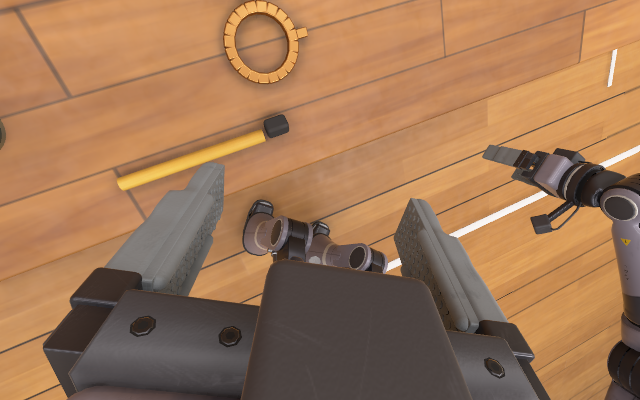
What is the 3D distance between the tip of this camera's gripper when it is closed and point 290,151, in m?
0.35

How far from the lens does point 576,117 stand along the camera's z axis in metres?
1.75

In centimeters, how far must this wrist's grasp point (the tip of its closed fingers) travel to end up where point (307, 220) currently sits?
125.4

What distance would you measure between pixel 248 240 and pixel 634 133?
256.1cm

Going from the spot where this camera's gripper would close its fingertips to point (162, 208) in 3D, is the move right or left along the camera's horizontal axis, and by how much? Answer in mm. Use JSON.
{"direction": "left", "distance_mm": 55}

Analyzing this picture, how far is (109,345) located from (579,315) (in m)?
3.58

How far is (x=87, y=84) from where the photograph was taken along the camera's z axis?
384 millimetres

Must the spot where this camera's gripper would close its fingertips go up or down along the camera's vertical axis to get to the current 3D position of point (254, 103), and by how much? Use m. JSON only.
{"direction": "up", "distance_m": 0.149}

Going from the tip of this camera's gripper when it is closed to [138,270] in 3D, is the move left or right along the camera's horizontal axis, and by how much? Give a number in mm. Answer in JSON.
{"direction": "left", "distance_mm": 48}

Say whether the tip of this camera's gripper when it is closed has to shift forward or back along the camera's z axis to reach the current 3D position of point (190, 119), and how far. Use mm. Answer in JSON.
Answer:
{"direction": "forward", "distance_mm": 277}

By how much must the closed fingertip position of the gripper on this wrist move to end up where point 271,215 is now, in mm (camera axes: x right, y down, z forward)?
(-201, 63, 1097)

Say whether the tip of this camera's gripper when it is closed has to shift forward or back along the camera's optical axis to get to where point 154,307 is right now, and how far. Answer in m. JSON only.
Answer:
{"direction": "back", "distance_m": 0.093}

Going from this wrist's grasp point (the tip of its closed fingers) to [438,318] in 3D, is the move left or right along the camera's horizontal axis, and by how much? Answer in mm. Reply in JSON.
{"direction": "right", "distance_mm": 23}

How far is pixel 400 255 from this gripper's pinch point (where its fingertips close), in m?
0.05

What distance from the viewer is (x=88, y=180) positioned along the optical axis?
421mm

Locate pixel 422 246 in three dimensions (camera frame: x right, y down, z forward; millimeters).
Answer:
(44, 20, 127)

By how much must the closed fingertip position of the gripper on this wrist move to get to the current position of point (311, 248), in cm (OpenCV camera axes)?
(-3.5, 20.9, 114.3)

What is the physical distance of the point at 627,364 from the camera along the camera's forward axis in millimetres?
468

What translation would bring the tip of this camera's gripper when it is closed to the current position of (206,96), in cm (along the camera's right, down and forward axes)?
(-16.2, -15.2, 27.4)

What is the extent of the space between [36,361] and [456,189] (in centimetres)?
208.7
